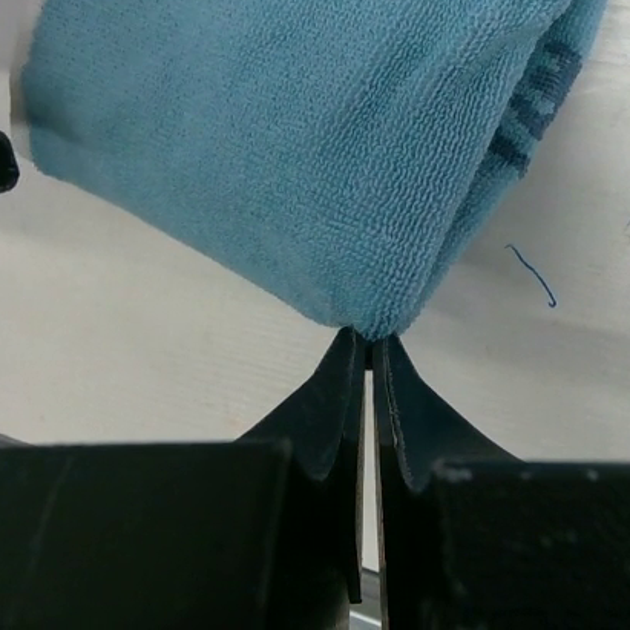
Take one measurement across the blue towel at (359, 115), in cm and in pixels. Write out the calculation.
Real size ≈ 13.8 cm
Endpoints: (26, 115), (552, 115)
Apparent size = 552 − 26 = 526 px
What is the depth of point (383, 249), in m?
0.130
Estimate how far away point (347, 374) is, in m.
0.110
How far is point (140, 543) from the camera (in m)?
0.031
